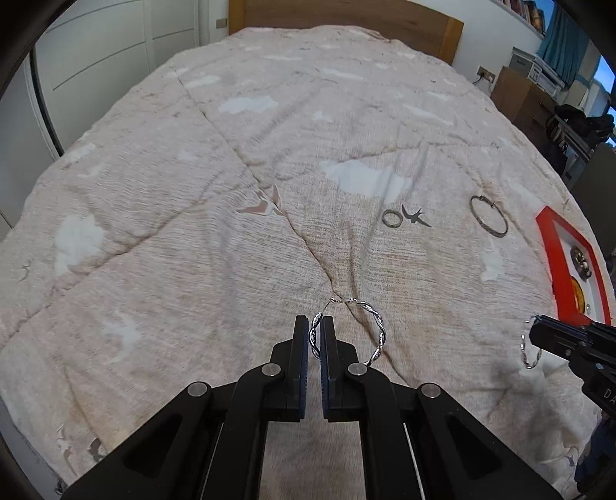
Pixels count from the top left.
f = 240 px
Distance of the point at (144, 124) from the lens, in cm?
It's roughly 29.4 centimetres from the lens.
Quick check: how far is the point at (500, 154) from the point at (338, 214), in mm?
roughly 513 millimetres
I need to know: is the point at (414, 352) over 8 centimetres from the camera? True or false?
True.
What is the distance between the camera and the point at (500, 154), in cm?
It's 39.1 centimetres away.
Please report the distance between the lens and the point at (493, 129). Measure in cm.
Roughly 50.3 centimetres from the viewpoint.
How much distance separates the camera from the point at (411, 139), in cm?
I'd estimate 31.2 centimetres.
